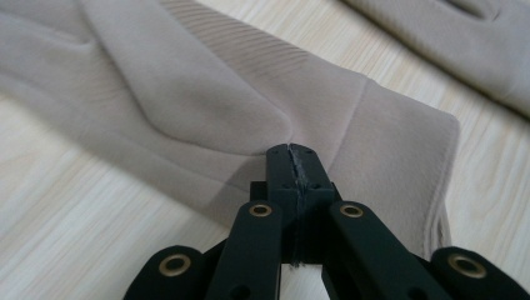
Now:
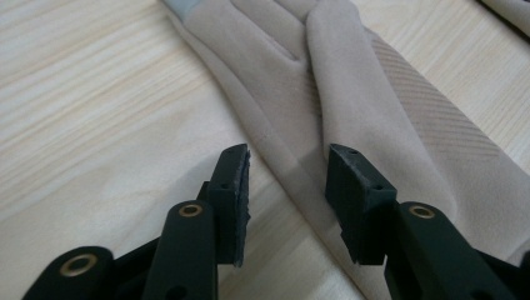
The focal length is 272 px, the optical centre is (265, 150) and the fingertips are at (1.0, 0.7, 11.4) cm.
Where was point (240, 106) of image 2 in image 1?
[46, 111]
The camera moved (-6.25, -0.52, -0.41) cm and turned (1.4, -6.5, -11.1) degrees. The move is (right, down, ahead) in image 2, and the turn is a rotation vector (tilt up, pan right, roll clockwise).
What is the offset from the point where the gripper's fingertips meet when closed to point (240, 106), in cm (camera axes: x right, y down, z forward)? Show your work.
Match in image 1: (46, 111)
Lens distortion: small
With the camera's turn undone = (46, 111) rotated by (-1.4, 6.5, 11.1) degrees = (103, 85)
Parallax in x = 103 - 240 = -137 px
Pixels from centre = 103 - 265 = -162 px
Depth = (focal length × move right - pixels from centre × move ahead) / parallax = (272 × (-6.25) - (-162) × (-0.41)) / (-137) = (-1700 - 66.42) / (-137) = -1766.42 / (-137) = 12.9 cm
Right of the camera = (x - centre x) × depth / focal length = (240 - 265) × 12.9 / 272 = -1.2 cm
Down from the camera = (y - centre y) × depth / focal length = (106 - 150) × 12.9 / 272 = -2.1 cm
From the fingertips = (right, down, depth) - fingertips = (-1.2, -2.1, 12.9) - (1.0, 0.7, 11.4) = (-2.2, -2.8, 1.5) cm
Between the fingers? no
